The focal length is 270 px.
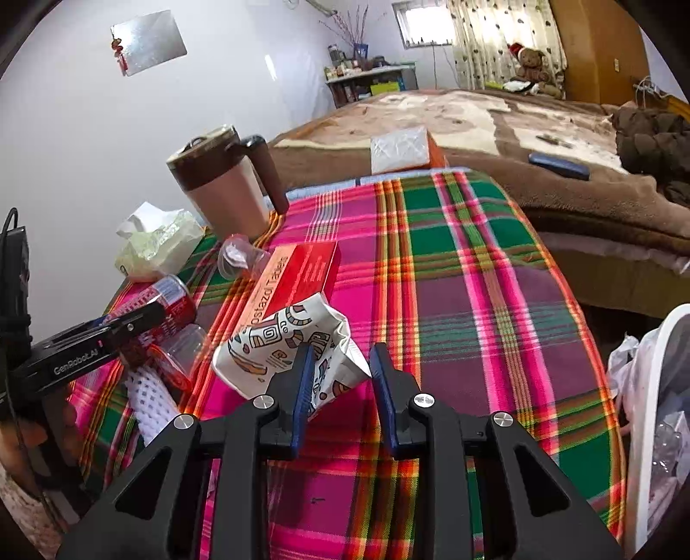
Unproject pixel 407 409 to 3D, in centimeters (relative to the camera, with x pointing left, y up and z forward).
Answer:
(-2.2, -3.9, 7.5)

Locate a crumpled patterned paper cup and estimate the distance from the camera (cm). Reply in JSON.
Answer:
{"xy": [284, 345], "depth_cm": 12.4}

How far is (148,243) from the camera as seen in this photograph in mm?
273

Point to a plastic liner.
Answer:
(656, 409)

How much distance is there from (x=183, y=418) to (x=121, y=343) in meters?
0.126

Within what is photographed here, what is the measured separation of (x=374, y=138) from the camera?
13.87 inches

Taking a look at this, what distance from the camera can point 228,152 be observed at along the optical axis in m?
0.222

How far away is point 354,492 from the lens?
0.100 m

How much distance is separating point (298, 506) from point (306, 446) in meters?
0.036

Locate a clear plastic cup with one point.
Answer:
[181, 348]

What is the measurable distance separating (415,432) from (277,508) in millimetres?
97

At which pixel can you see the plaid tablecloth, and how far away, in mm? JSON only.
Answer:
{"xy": [453, 280], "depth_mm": 174}

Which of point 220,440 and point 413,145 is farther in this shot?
point 413,145

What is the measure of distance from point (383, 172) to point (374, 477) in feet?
1.130

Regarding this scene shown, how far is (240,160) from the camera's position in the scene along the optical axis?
0.790 ft

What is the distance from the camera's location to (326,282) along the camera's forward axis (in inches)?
7.45

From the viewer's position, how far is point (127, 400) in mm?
171

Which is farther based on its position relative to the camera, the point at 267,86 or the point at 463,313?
the point at 267,86

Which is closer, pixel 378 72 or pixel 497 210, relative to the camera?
pixel 497 210

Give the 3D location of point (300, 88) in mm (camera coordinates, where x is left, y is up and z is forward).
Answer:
(286, 1520, 1608)

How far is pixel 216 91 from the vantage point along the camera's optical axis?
106.9 cm
